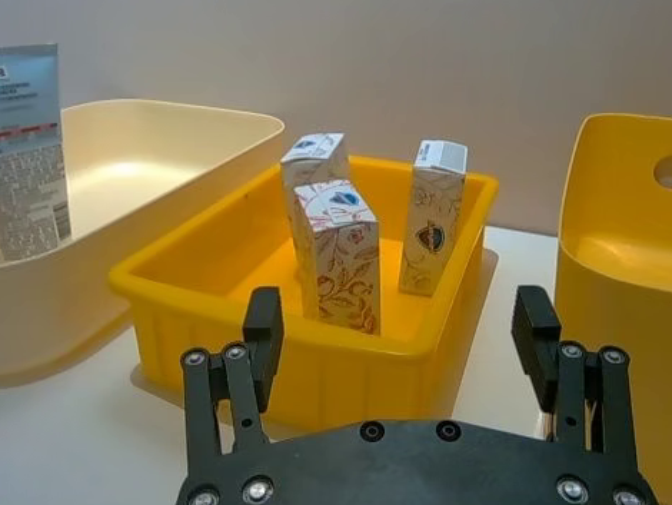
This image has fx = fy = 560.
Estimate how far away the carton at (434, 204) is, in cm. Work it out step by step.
Actual span ≈ 11.2 cm
Opposite edges: (423, 295), (443, 142)
Span in the image = √((443 − 423)² + (295 − 142)²) = 154 px
Depth = focal length × actual span ÷ span in the image = 560 × 11.2 ÷ 154 = 40.7 cm
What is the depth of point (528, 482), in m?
0.11
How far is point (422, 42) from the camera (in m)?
0.50
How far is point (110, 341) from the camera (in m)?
0.36
